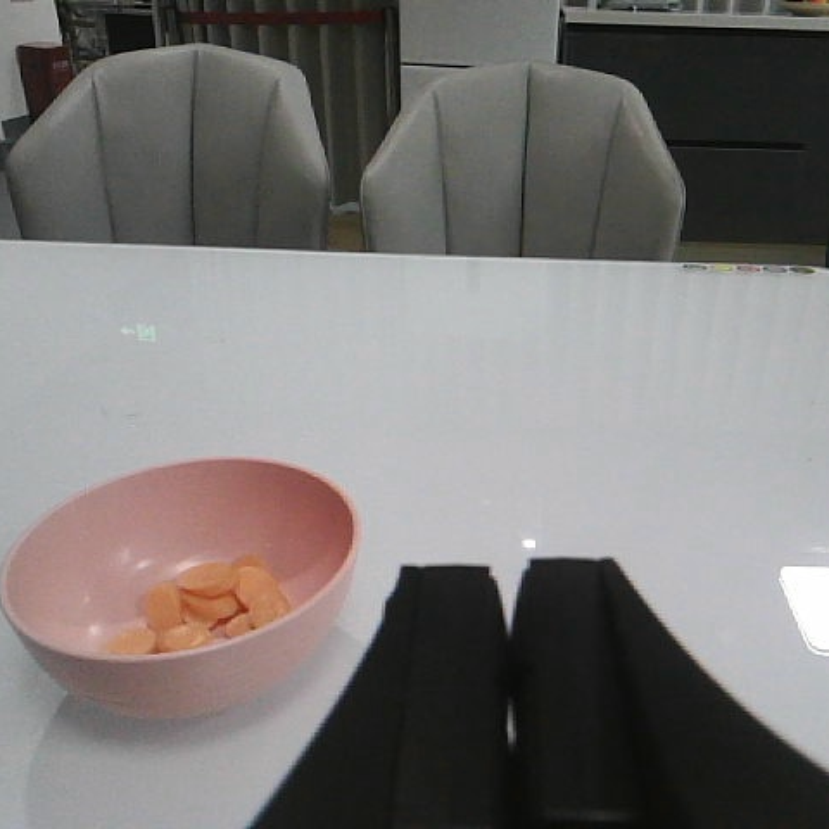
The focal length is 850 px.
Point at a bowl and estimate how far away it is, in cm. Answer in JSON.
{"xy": [76, 577], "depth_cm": 34.8}
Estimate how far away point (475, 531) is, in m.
0.453
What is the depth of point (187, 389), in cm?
60.0
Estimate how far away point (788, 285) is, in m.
0.845
